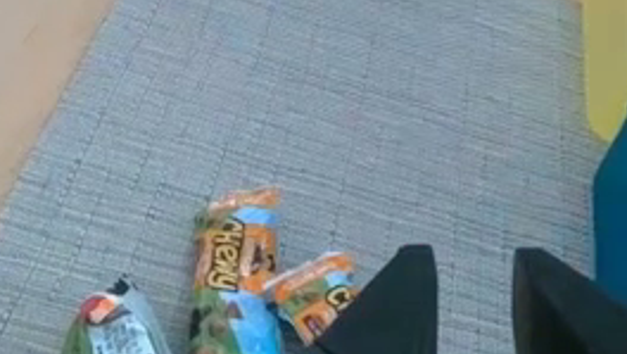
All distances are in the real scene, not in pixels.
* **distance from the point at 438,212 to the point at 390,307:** 27.5 centimeters.
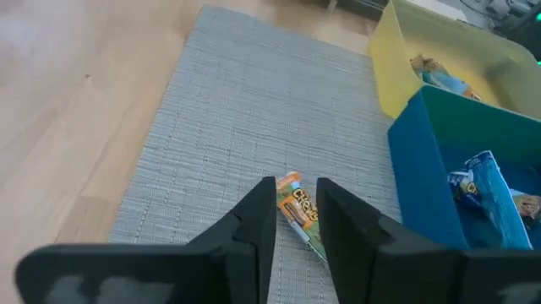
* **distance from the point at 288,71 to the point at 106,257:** 33.0 centimeters.
